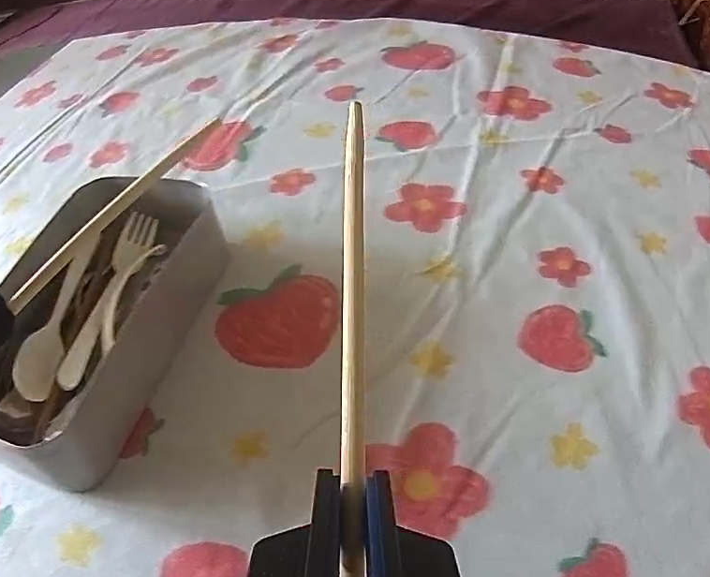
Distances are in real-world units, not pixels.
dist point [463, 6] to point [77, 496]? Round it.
Measured point to point, point [463, 6] and point [77, 496] are 103 cm apart.

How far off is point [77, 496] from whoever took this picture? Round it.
The range from the camera to point [77, 496] is 28 cm.

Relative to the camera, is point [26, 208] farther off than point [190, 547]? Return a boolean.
True

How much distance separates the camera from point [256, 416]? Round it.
The camera is separated from point [256, 416] by 31 cm.

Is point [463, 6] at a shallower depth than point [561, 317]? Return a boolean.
False

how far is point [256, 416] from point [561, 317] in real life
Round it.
Going straight from point [561, 317] to point [256, 416] covers 19 cm.

